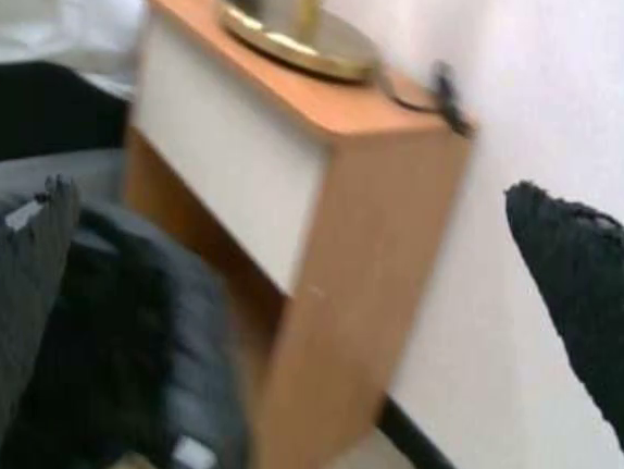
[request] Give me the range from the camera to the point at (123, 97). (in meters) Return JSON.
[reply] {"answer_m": 0.837}
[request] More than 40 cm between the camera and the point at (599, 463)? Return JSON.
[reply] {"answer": true}
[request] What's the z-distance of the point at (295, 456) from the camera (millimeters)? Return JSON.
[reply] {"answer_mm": 764}
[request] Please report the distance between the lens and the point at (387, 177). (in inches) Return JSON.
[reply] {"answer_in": 25.7}
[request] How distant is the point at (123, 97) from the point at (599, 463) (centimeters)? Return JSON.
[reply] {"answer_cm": 79.1}
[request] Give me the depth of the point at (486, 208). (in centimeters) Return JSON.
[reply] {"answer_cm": 80.9}
